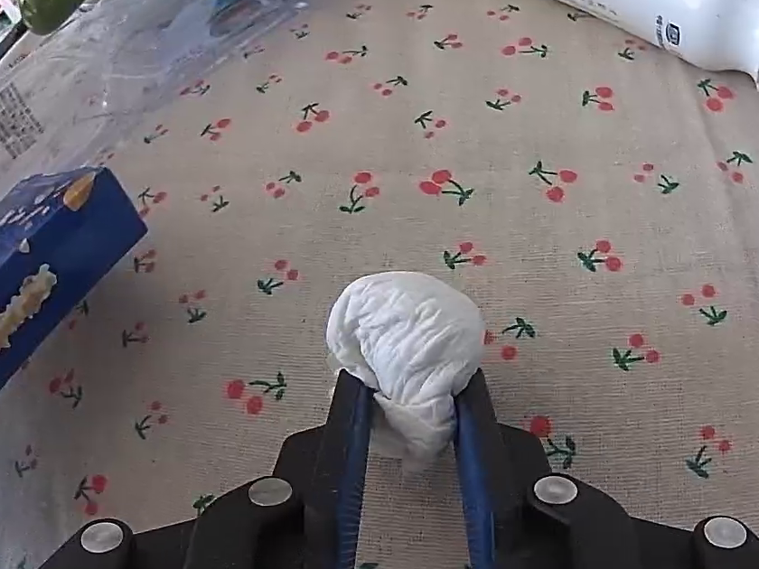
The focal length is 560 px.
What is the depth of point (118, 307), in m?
0.176
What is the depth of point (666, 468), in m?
0.114
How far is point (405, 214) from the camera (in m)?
0.174
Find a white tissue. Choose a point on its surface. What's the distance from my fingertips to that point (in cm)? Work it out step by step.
Where the fingertips would meet: at (417, 397), depth ≈ 12.9 cm
White tissue: at (406, 332), depth ≈ 11.2 cm
Ahead = object depth − fingertip depth = 11.2 − 12.9 = -1.7 cm
Right of the fingertips ≈ -0.2 cm
Down from the fingertips ≈ -1.9 cm
Straight-line distance = √(ahead² + right² + down²) = √((-1.7)² + (-0.2)² + (-1.9)²) = 2.6 cm
